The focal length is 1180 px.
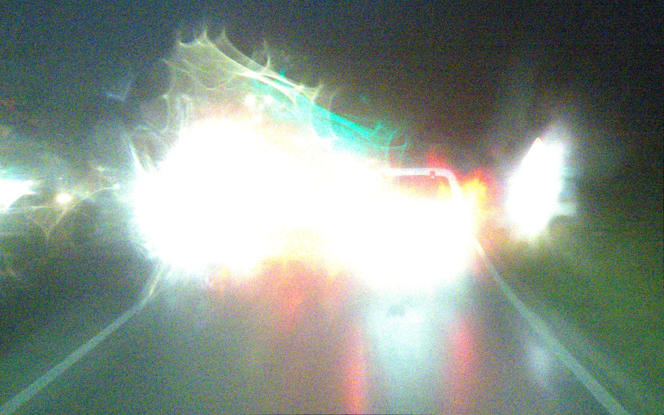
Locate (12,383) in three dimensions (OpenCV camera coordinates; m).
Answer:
(-2.46, 1.39, 9.20)

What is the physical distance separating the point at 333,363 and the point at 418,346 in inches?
47.1

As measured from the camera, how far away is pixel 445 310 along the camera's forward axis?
16.2 m

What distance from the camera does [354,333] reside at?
16.4 metres

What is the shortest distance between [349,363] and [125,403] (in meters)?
7.99

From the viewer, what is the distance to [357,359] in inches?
638

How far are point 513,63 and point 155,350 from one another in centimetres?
2281

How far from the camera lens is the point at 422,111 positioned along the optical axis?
16.2 meters

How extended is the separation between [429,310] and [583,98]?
57.9ft

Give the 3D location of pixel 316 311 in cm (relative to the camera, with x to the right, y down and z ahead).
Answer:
(-18, 146, 1617)

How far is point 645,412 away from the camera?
26.2ft

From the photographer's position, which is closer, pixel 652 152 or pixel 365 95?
pixel 365 95

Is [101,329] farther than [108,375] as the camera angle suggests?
Yes

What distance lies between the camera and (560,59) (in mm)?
32437

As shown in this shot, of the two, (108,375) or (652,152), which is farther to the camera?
(652,152)

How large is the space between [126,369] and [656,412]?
171 inches

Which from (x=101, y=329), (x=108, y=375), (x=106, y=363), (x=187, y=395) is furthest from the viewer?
(x=101, y=329)

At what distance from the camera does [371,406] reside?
53.3ft

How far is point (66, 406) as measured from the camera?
8453 mm

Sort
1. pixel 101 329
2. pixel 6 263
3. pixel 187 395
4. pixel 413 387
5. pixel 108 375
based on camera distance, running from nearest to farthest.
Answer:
1. pixel 187 395
2. pixel 108 375
3. pixel 101 329
4. pixel 413 387
5. pixel 6 263

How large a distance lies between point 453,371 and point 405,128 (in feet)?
11.1

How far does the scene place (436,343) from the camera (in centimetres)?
1621

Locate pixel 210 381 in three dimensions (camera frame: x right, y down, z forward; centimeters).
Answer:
(-97, 144, 964)
